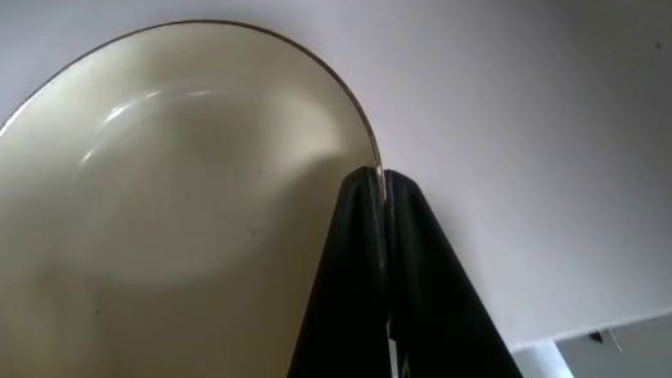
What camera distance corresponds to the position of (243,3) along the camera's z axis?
194 mm

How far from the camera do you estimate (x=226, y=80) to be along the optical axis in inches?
6.84

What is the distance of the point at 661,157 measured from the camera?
0.140m

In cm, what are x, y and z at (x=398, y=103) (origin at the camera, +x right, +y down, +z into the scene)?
(2.5, -3.3, 16.5)

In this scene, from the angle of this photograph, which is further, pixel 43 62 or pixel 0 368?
pixel 43 62

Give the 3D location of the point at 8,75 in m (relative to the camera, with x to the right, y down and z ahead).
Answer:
(-0.161, -0.056, 0.212)

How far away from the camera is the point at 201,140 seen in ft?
0.583

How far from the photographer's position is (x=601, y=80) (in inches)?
5.95

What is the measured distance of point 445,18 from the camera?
0.171 metres

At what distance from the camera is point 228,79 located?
0.173 metres

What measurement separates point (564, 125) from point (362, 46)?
84 millimetres

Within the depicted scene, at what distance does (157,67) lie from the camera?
17.6 centimetres

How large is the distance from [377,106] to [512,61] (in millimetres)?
54

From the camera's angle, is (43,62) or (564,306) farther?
(43,62)

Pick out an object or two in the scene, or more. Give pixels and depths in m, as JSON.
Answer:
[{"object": "plate", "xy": [157, 208], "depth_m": 0.178}]

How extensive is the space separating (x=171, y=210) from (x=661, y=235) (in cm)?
18.0
